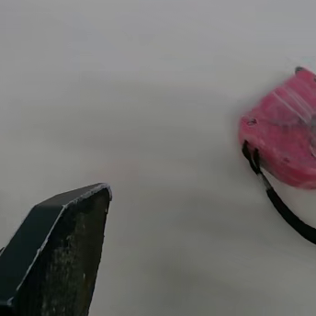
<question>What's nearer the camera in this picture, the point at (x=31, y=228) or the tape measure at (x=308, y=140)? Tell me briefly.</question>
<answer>Should be the point at (x=31, y=228).</answer>
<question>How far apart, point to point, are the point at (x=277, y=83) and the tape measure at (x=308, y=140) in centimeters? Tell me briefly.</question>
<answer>Around 6.2 cm, point to point.</answer>
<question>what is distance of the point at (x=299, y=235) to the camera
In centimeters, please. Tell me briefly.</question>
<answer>The depth is 15.4 cm.</answer>
